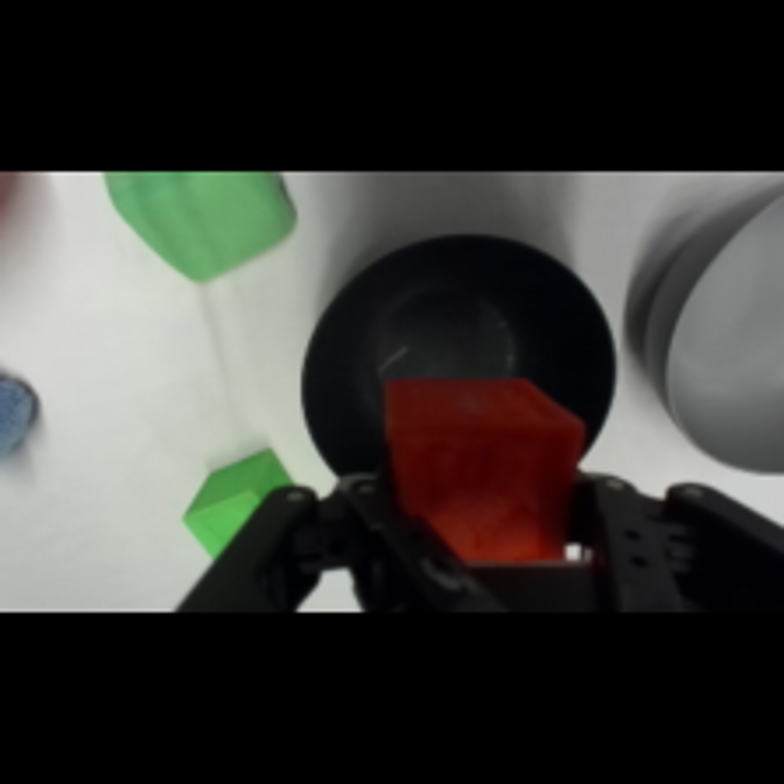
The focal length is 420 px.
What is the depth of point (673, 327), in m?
0.228
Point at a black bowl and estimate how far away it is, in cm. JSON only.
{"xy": [449, 306], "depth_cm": 27.9}
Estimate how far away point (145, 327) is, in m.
0.287
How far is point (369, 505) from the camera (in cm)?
10.4
